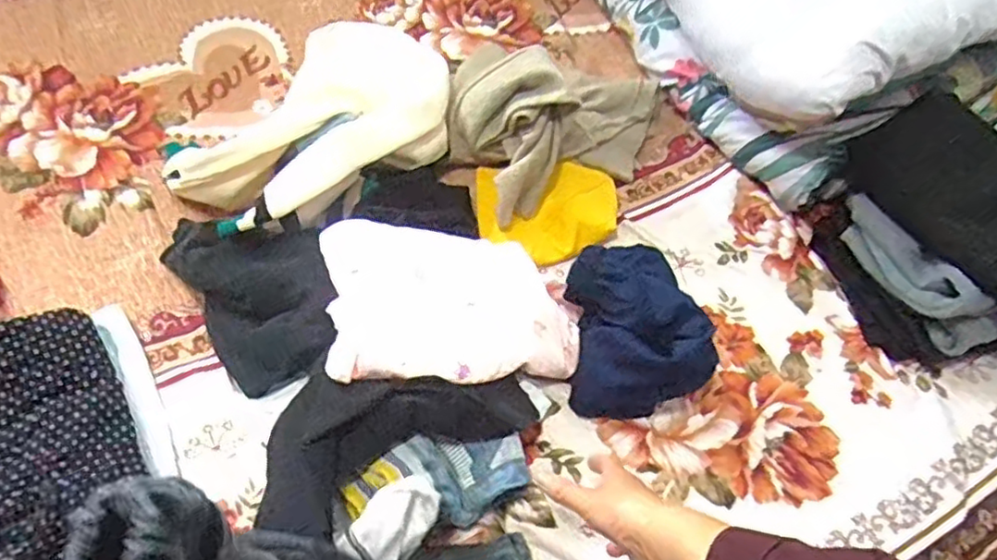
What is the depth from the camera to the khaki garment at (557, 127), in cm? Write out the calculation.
Opposite edges: (447, 112), (656, 112)
Physical size across the line of sight ≈ 27.3 cm
Apparent size = 656 - 447 = 209 px
Focal length ≈ 660 px
Depth = focal length * physical size / apparent size = 660 * 27.3 / 209 = 86.2 cm
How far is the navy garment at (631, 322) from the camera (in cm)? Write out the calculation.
Opposite edges: (641, 244), (641, 417)
Physical size across the line of sight ≈ 19.6 cm
Apparent size = 417 - 244 = 173 px
Depth = focal length * physical size / apparent size = 660 * 19.6 / 173 = 74.8 cm
